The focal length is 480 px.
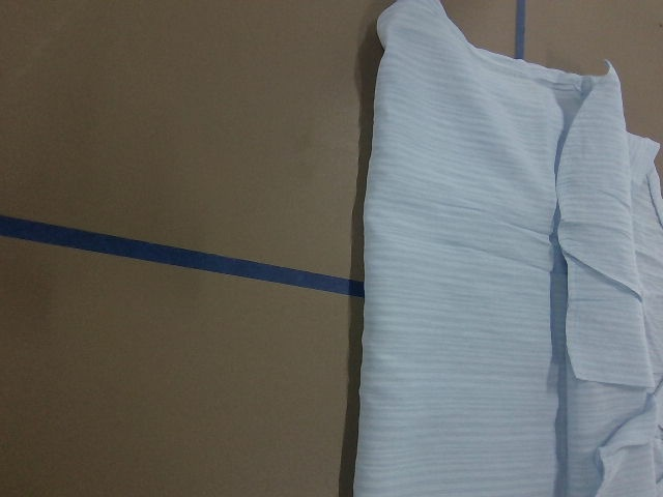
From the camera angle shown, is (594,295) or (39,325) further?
(594,295)

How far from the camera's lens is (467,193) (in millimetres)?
352

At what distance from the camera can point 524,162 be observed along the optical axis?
0.380m

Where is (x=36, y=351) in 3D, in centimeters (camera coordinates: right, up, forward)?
(-14.2, -4.8, 23.1)

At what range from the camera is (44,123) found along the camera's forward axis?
0.811 ft

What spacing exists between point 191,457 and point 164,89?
0.664 feet

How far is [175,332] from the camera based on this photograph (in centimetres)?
25.8

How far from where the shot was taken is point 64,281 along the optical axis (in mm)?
240

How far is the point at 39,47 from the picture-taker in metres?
0.252

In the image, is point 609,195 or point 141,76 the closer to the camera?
point 141,76

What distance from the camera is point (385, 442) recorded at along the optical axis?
29.6 centimetres

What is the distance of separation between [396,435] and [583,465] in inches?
6.38

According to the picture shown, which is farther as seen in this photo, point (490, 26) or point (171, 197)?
point (490, 26)

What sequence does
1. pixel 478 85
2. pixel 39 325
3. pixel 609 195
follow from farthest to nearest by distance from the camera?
pixel 609 195, pixel 478 85, pixel 39 325

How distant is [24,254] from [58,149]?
0.056 m

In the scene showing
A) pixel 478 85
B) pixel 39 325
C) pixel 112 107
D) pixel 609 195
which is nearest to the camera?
pixel 39 325

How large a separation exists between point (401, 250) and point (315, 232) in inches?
2.40

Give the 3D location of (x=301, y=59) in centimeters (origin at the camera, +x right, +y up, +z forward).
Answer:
(-2.0, 12.5, 31.3)

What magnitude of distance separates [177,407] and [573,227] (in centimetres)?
32.2

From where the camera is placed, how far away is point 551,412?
0.352 metres

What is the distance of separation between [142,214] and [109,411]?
0.335 feet

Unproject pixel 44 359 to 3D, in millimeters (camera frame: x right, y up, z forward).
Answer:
(-139, -52, 232)

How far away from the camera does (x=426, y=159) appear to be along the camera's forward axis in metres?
0.341
